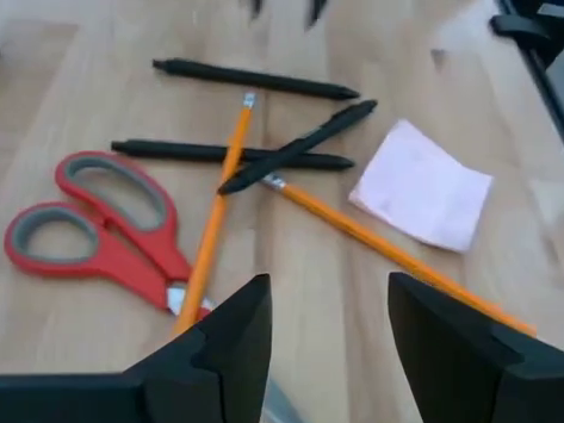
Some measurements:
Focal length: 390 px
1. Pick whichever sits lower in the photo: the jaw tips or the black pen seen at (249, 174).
The jaw tips are lower in the photo.
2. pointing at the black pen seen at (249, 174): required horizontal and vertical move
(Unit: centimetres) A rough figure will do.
3 centimeters left; 1 centimeter up.
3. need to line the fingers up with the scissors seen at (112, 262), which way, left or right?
Left.
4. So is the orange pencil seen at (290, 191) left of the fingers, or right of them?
Left.
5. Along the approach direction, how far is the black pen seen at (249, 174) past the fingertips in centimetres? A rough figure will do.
11 centimeters.
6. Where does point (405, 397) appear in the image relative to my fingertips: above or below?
In the image, point (405, 397) is below the fingertips.
